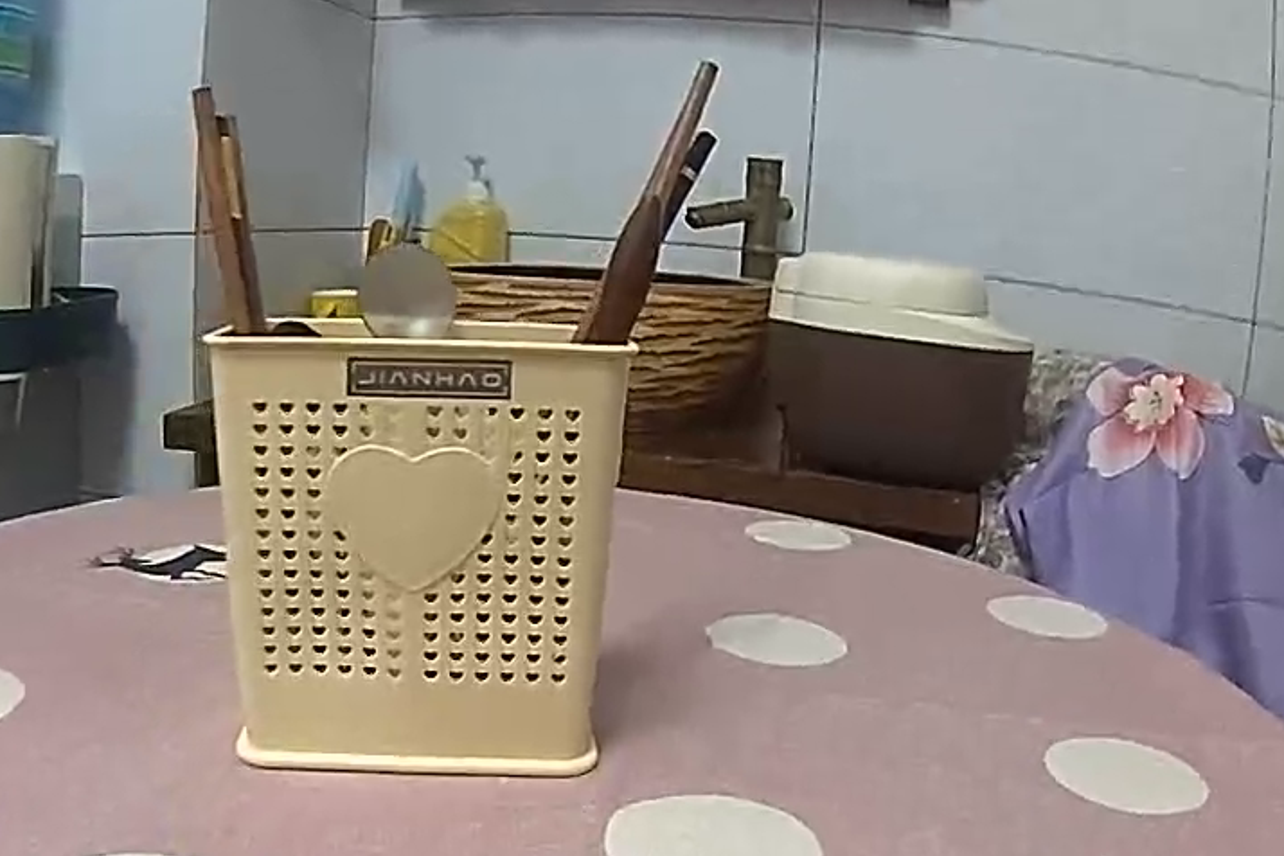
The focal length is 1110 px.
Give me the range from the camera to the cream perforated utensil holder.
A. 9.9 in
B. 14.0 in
B. 14.0 in
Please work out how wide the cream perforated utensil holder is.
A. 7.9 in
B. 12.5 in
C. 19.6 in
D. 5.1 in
D. 5.1 in
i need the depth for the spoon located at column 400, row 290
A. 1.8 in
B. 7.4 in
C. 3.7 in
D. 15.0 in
D. 15.0 in
